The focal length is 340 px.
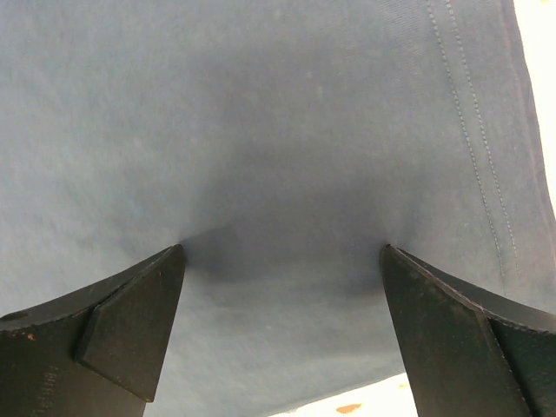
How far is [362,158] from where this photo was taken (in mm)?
136

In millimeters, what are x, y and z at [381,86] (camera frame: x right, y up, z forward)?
(36, 47, 125)

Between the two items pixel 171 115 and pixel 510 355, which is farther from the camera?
pixel 171 115

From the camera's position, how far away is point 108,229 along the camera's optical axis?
0.149 metres

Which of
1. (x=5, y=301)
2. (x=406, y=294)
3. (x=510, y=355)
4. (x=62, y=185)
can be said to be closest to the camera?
(x=510, y=355)

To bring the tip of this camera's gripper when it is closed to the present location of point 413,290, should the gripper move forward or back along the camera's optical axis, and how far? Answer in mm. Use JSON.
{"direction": "back", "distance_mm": 36}

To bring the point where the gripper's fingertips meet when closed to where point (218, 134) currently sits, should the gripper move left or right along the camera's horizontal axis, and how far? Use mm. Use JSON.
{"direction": "left", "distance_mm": 24}

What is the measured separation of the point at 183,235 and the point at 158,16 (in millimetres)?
84

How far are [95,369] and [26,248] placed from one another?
10.5 centimetres

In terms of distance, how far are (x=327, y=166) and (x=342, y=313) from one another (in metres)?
0.072

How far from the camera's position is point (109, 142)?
0.442ft

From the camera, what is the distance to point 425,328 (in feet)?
0.338

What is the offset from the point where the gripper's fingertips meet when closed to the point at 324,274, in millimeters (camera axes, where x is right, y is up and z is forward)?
(19, -10, 6)

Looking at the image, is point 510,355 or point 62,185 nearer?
point 510,355

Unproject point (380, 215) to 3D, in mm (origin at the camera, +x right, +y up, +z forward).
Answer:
(40, -1, 144)

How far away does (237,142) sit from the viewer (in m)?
0.134

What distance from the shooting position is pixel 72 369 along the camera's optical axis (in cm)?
7.1

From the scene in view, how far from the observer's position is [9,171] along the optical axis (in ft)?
0.458

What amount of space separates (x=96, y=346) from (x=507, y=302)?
101 mm

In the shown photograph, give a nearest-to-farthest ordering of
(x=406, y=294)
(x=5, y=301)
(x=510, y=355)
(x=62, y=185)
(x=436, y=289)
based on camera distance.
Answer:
(x=510, y=355)
(x=436, y=289)
(x=406, y=294)
(x=62, y=185)
(x=5, y=301)

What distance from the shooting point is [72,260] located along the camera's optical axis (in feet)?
0.507

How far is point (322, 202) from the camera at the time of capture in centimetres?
14.3

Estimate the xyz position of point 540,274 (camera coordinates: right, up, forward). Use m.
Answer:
(0.116, -0.028, 0.153)

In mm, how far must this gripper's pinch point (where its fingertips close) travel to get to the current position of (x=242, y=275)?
22

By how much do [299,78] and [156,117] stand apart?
2.22 inches

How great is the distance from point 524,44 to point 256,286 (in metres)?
0.140

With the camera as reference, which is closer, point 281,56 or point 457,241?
point 281,56
